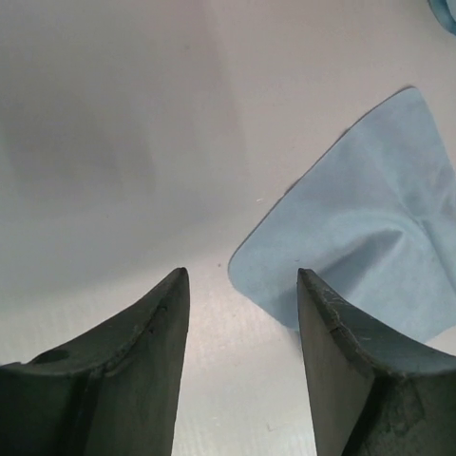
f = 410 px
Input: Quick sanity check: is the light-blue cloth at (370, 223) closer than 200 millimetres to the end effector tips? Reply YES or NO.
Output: YES.
